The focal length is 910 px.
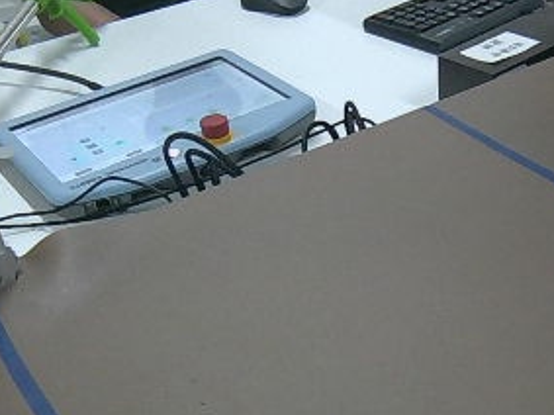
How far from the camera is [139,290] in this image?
61.7 centimetres

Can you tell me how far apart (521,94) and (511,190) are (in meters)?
0.164

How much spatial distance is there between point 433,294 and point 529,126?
24.2 cm

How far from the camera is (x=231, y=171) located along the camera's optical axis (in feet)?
2.503

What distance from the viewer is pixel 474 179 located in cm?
68.7

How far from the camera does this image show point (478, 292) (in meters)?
0.569

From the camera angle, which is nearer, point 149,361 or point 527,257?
point 149,361

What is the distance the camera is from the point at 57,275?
2.111ft

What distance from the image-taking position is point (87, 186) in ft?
2.969

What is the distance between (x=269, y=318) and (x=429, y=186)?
0.611ft

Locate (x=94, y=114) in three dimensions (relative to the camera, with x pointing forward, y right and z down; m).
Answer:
(1.047, -0.197, -0.100)

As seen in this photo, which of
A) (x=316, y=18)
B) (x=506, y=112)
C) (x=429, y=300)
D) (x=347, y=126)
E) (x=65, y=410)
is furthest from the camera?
(x=316, y=18)

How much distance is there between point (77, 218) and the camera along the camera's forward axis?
0.909 meters

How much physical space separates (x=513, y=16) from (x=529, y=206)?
616 millimetres

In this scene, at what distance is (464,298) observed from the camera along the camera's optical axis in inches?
22.23

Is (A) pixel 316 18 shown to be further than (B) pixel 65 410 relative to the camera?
Yes

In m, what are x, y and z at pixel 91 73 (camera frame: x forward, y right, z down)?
(1.231, -0.235, -0.169)

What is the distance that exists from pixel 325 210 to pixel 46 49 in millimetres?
747

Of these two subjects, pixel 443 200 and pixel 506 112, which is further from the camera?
pixel 506 112

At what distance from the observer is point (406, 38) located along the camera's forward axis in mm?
1195

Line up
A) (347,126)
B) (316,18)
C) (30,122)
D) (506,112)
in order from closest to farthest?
(506,112) → (347,126) → (30,122) → (316,18)

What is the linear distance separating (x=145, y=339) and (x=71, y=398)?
0.197 feet

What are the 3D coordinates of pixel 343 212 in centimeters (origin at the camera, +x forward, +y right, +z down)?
(67.0, 4.9, 0.3)
